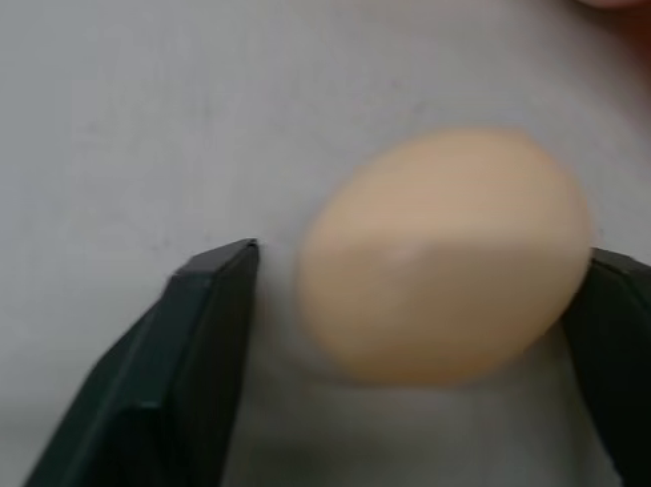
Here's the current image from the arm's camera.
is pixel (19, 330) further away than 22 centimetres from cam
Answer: No
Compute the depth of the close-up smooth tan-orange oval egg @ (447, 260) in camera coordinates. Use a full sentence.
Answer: The close-up smooth tan-orange oval egg @ (447, 260) has a depth from the camera of 7.3 centimetres.
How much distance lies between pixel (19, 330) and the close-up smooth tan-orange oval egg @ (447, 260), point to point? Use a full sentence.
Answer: Going straight from pixel (19, 330) to the close-up smooth tan-orange oval egg @ (447, 260) covers 7.4 centimetres.
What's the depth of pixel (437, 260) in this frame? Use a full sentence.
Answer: The range from the camera to pixel (437, 260) is 7.3 centimetres.
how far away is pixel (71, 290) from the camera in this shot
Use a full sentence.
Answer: Relative to the camera, pixel (71, 290) sits at a depth of 9.7 centimetres.
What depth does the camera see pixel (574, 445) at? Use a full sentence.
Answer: From the viewpoint of this photo, pixel (574, 445) is 8.5 centimetres away.
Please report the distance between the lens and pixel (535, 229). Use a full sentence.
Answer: The range from the camera to pixel (535, 229) is 7.4 centimetres.
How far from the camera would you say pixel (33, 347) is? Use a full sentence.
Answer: From the viewpoint of this photo, pixel (33, 347) is 9.2 centimetres away.
